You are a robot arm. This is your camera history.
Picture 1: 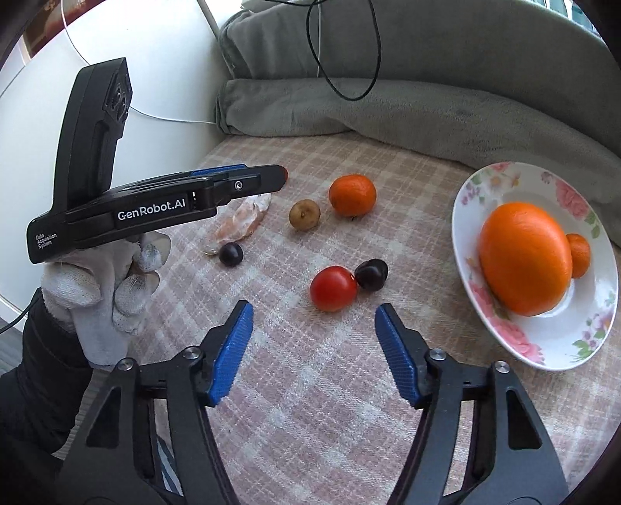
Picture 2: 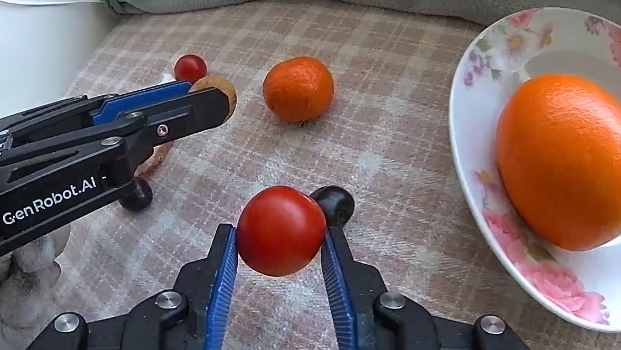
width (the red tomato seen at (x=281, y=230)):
1.2 in
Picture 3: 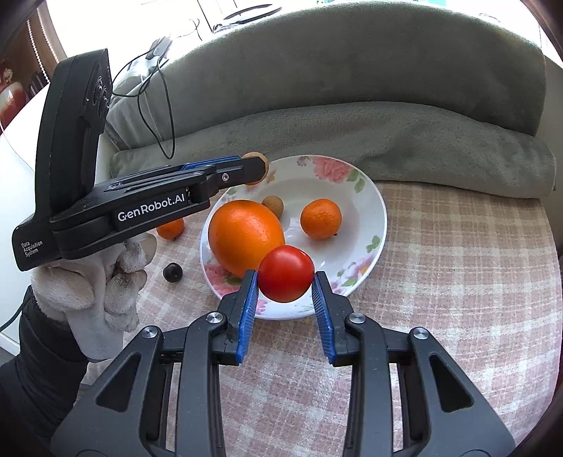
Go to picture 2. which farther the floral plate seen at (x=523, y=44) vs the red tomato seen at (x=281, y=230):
The floral plate
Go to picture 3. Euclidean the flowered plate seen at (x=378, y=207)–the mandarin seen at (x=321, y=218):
2.0 in
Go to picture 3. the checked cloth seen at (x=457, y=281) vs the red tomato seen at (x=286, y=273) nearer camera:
The red tomato
